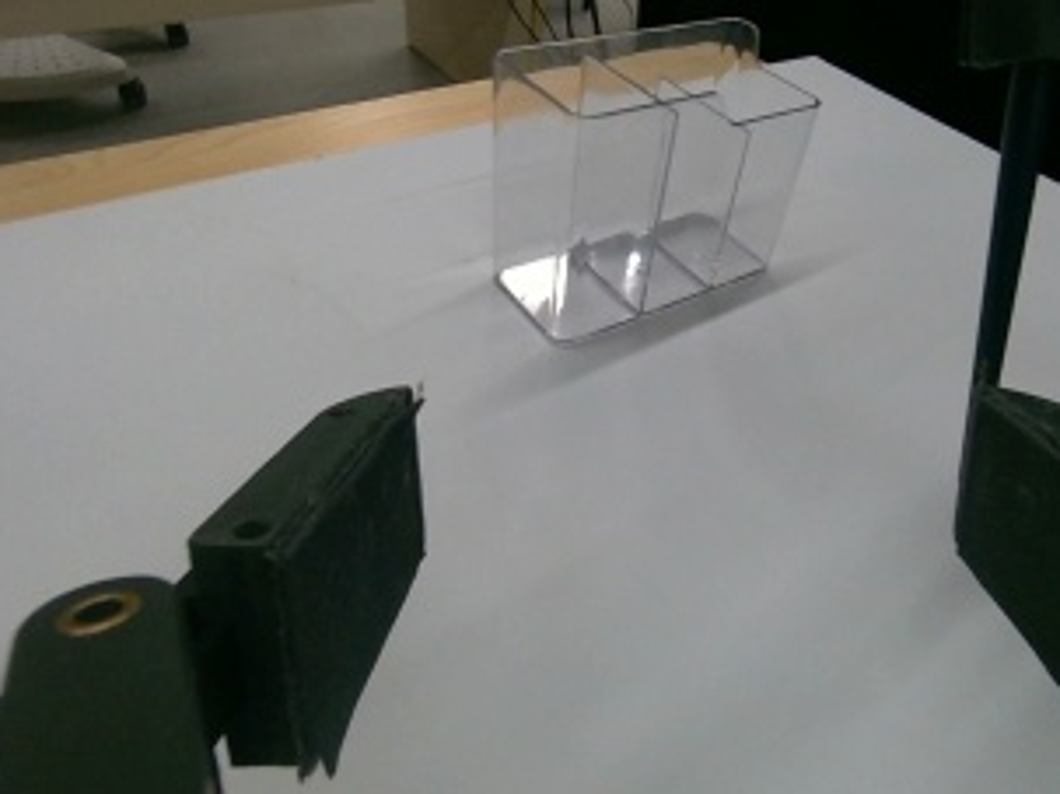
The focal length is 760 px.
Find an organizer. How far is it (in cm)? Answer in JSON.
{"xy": [652, 124], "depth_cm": 26.5}
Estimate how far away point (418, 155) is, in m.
0.42
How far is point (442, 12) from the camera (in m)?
1.85
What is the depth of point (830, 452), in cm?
29.0
